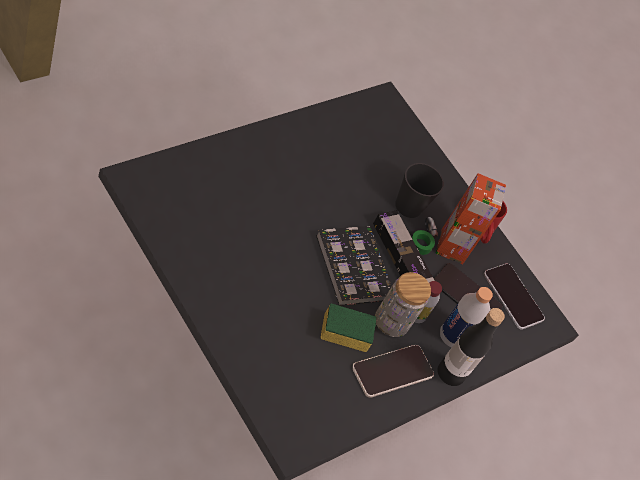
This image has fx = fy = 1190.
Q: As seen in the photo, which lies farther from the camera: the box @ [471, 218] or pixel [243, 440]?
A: pixel [243, 440]
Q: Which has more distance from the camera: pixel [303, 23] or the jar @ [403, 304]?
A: pixel [303, 23]
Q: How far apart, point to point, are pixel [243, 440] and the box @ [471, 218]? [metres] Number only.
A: 0.87
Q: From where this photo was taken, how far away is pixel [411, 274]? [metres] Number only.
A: 2.33
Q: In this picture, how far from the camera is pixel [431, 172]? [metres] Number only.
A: 2.57
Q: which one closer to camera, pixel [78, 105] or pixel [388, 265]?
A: pixel [388, 265]
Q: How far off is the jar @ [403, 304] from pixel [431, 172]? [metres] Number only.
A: 0.38
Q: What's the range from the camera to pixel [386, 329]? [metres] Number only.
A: 2.39
